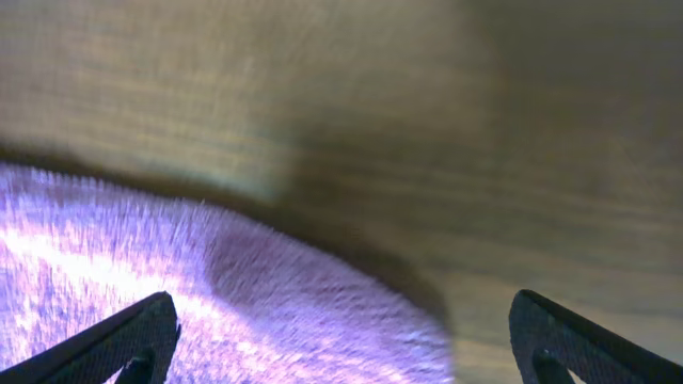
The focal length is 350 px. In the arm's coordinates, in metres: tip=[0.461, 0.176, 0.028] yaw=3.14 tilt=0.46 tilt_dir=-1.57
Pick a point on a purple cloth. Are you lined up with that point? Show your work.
Purple cloth: pixel (290, 319)
Going straight down, the gripper lands at: (338, 284)
Gap right in the image ≈ -0.018 m
Gap up in the image ≈ -0.014 m
Image right, in the arm's axes = (cos(yaw), sin(yaw)) = (cos(3.14), sin(3.14)) = (-1.000, 0.002)
Image up, in the arm's axes = (-sin(yaw), cos(yaw)) = (-0.002, -1.000)
Move = gap right × image right + gap up × image up = -0.018 × (-1.000, 0.002) + (-0.014) × (-0.002, -1.000) = (0.018, 0.014) m
Goal = tip + move = (0.461, 0.176) + (0.018, 0.014) = (0.479, 0.190) m
Distance to move = √(0.018² + 0.014²) = 0.023 m
Lined up (within 0.02 m)? 0.023 ≥ 0.02, so no
